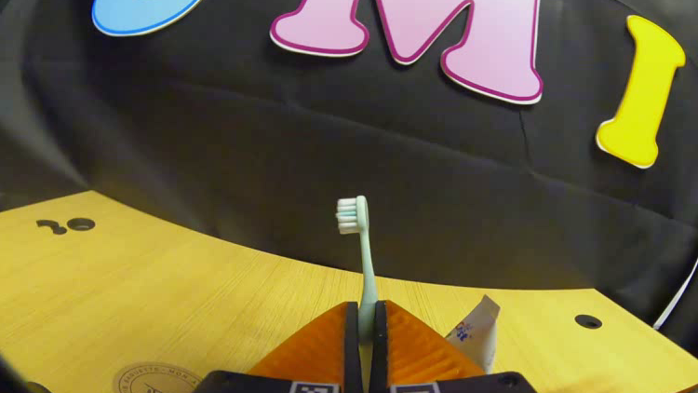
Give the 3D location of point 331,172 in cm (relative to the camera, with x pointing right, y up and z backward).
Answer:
(-2.3, 3.5, -38.7)

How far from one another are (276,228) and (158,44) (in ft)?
1.207

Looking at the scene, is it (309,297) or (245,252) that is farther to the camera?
(245,252)

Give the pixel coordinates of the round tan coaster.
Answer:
(154,391)

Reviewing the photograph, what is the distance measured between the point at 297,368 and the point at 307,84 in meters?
0.338

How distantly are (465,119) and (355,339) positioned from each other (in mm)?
326

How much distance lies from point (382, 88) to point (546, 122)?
23.4cm

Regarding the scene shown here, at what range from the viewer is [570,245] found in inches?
16.02

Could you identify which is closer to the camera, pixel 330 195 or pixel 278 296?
pixel 278 296

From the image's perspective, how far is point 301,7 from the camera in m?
0.294

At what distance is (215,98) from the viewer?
35.2 centimetres

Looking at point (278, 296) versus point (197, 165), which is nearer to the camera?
point (278, 296)

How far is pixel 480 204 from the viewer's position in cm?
38.7

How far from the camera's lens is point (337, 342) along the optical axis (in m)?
0.105

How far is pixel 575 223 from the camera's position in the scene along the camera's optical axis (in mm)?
390

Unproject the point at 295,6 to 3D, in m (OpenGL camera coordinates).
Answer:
(-0.072, 0.263, -0.295)

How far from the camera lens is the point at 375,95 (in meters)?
0.339

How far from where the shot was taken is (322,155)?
14.87 inches

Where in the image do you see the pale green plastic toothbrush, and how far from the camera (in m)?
(369, 291), 0.145 m
